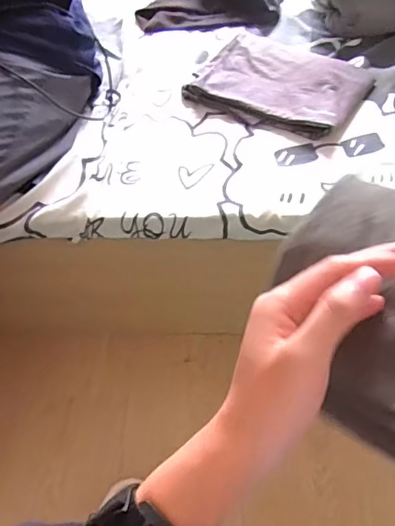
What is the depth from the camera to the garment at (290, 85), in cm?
88.0
